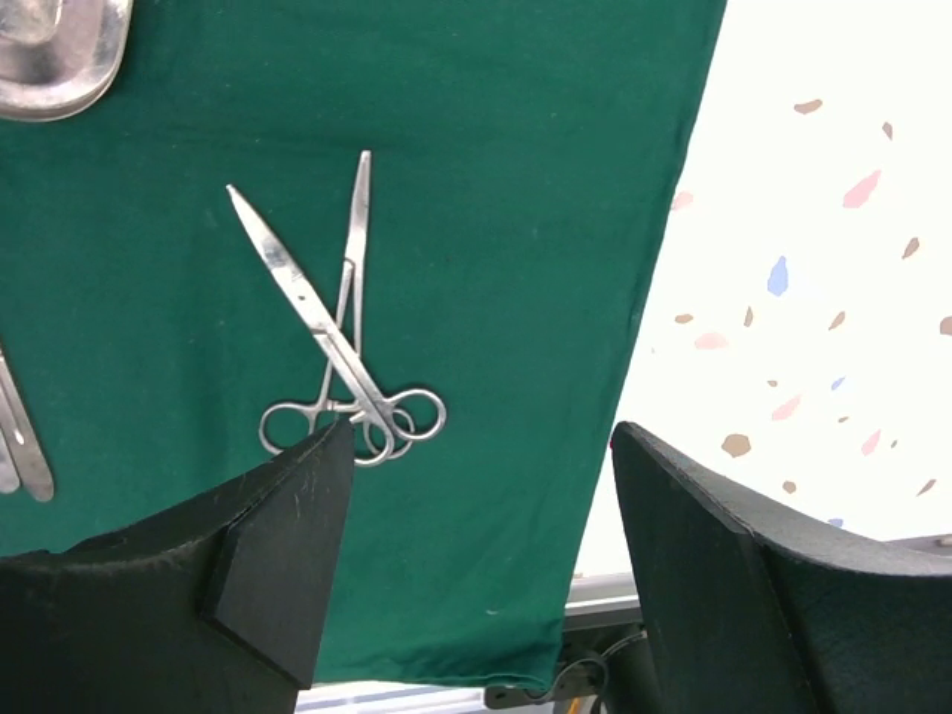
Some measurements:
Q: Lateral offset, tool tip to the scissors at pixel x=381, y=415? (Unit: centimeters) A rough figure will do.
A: 5 centimeters left
